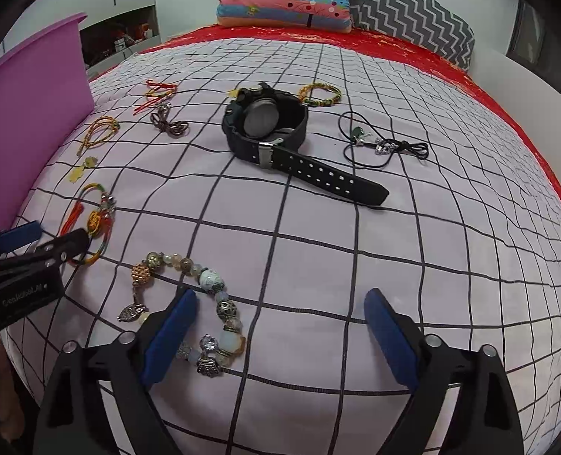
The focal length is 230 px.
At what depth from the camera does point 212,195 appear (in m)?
0.142

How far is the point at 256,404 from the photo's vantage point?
0.257ft

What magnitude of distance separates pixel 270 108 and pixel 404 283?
0.513 ft

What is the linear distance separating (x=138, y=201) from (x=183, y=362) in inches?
4.44

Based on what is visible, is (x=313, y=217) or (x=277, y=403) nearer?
(x=277, y=403)

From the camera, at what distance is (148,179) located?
15.2cm

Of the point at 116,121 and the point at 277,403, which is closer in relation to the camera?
the point at 277,403

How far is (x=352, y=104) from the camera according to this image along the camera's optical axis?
23.2cm

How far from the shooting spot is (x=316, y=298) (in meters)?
0.107

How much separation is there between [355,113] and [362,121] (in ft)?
0.054

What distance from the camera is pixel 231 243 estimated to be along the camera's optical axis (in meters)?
0.122

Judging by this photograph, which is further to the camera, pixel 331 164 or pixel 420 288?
pixel 331 164

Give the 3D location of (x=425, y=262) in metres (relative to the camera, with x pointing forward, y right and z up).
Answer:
(0.120, 0.091, -0.021)

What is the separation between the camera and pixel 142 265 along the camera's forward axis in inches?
4.33

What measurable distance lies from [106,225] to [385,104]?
33.1 centimetres

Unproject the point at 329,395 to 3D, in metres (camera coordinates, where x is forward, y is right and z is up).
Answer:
(0.081, 0.023, -0.077)

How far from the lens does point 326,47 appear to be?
0.446m
